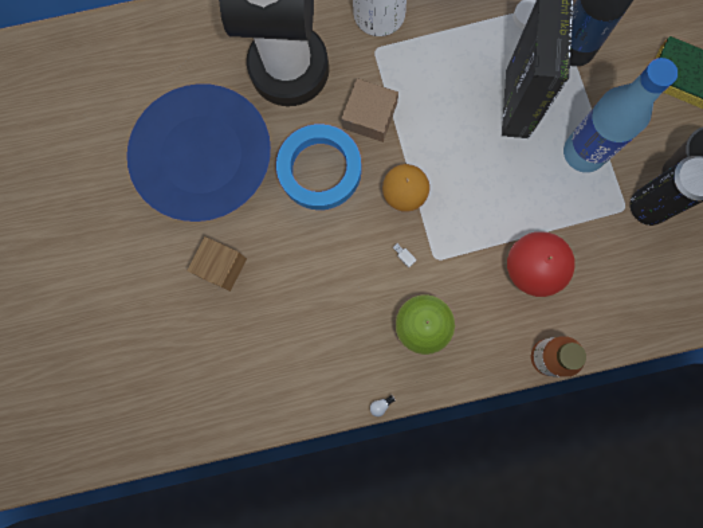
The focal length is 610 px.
nearest to cam (the sponge near column 698, row 74|the point at column 71, row 2): the sponge near column 698, row 74
point-to-point distance the bottle near column 558, row 356–the sponge near column 698, row 74: 0.445 m
viewer distance to the point at column 270, row 82: 0.826 m
the bottle near column 558, row 356 camera range: 0.693 m
